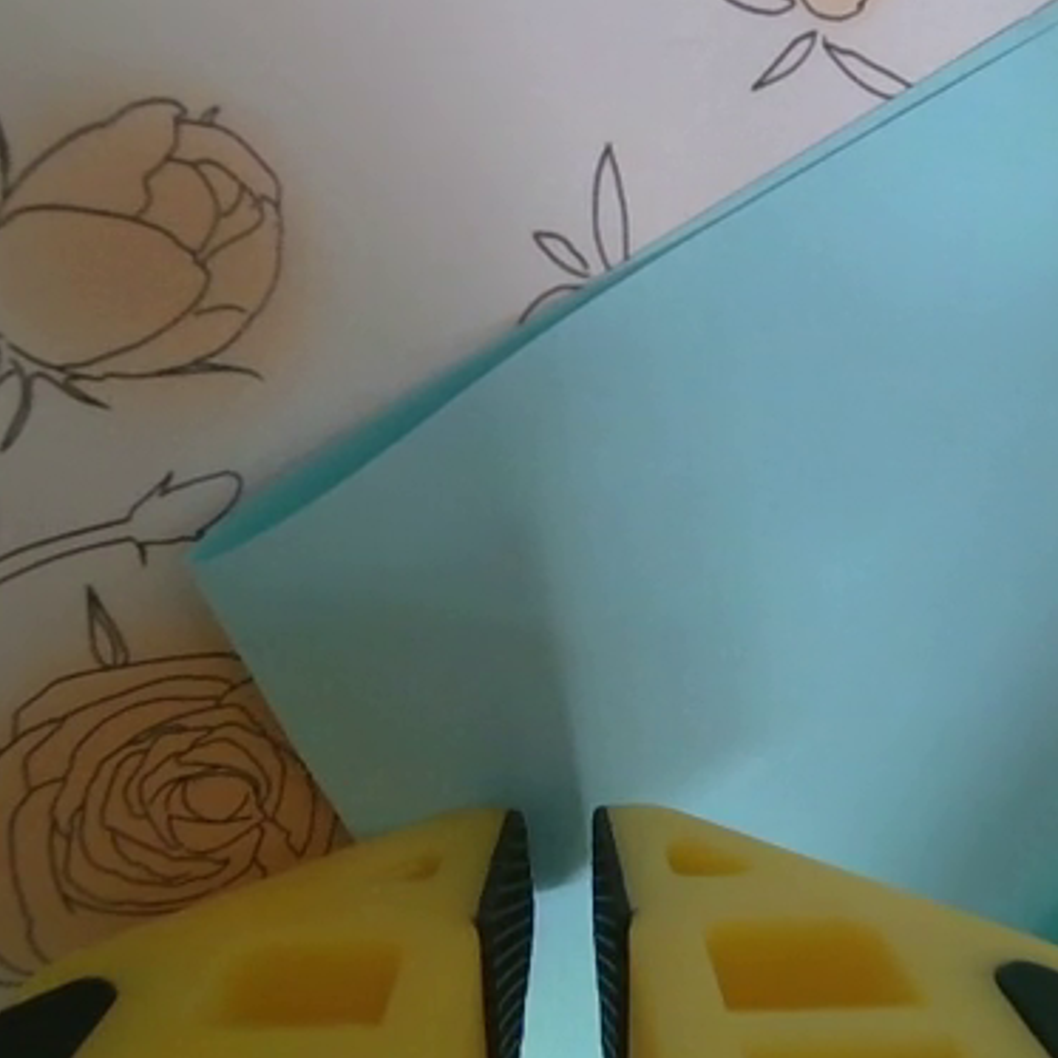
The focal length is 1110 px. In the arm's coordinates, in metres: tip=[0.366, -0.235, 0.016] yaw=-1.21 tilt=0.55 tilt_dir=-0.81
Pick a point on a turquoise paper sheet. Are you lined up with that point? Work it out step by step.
Turquoise paper sheet: pixel (781, 543)
Spot straight below the gripper: (550, 845)
Error right in the image ≈ 0.024 m
Error up in the image ≈ 0.023 m
Image right, in the arm's axes = (cos(yaw), sin(yaw)) = (cos(-1.21), sin(-1.21)) = (0.353, -0.936)
Image up, in the arm's axes = (-sin(yaw), cos(yaw)) = (0.936, 0.353)
Move = error right × image right + error up × image up = 0.024 × (0.353, -0.936) + 0.023 × (0.936, 0.353) = (0.030, -0.014) m
New position = tip + move = (0.366, -0.235) + (0.030, -0.014) = (0.396, -0.249) m
Length of the move = √(0.030² + (-0.014)²) = 0.033 m
Lined up (within 0.02 m)? 0.033 ≥ 0.02, so no
